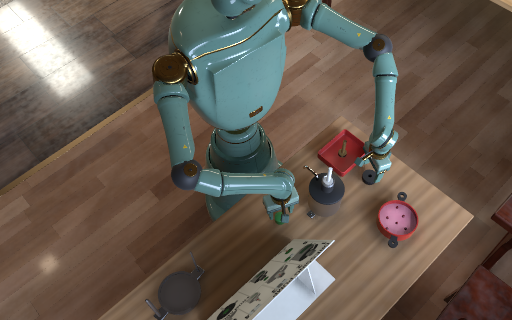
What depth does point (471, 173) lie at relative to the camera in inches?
103.89

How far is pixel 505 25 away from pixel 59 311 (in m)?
3.308

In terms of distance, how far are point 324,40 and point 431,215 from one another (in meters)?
1.884

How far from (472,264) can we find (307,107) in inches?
50.45

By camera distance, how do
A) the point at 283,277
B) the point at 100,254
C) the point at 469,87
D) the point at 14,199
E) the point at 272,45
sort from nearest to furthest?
1. the point at 283,277
2. the point at 272,45
3. the point at 100,254
4. the point at 14,199
5. the point at 469,87

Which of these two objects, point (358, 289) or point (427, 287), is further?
point (427, 287)

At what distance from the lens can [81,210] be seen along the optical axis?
102.54 inches

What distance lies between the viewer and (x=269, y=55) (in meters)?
1.543

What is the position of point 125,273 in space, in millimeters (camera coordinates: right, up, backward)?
(-670, -583, -2405)

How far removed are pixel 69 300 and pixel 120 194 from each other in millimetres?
616

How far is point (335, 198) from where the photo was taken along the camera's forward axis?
1.572m

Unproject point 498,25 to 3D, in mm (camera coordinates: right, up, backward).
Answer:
(1678, 931, -3243)

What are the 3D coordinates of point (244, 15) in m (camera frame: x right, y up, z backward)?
(-0.035, 0.435, -1.409)

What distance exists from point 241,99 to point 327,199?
447 mm

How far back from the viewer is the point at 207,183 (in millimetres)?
1320

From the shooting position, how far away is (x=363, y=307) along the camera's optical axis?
1.491 m

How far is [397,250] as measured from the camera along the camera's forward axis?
5.202 feet

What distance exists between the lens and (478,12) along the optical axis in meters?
3.317

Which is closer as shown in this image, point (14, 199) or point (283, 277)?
point (283, 277)

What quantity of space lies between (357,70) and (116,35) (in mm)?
1702

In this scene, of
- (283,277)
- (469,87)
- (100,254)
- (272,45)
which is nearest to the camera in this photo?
(283,277)

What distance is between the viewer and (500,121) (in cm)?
281.8

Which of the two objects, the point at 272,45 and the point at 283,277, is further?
the point at 272,45
